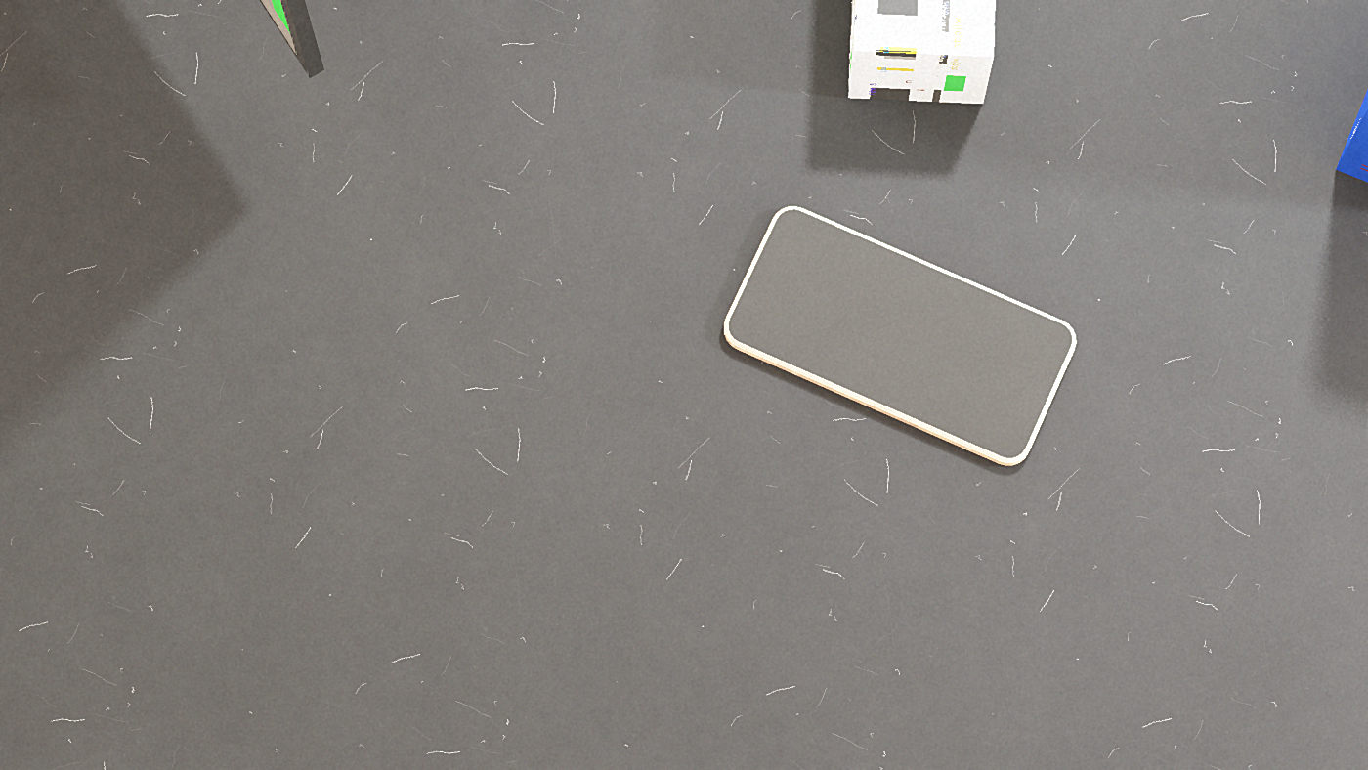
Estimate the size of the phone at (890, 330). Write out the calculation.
Actual size ≈ 15.9 cm
Endpoints: (749, 269), (1051, 401)
Size in pixels = √((1051 - 749)² + (401 - 269)²) = 330 px
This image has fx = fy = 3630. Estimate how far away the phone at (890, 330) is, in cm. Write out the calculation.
Depth = focal length · actual size / size in pixels = 3630 · 15.9 / 330 = 174.9 cm
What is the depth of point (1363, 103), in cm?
177.2
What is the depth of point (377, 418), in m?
1.749
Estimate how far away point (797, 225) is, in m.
1.766
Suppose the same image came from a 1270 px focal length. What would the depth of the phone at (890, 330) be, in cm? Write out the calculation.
Depth = focal length · actual size / size in pixels = 1270 · 15.9 / 330 = 61.2 cm
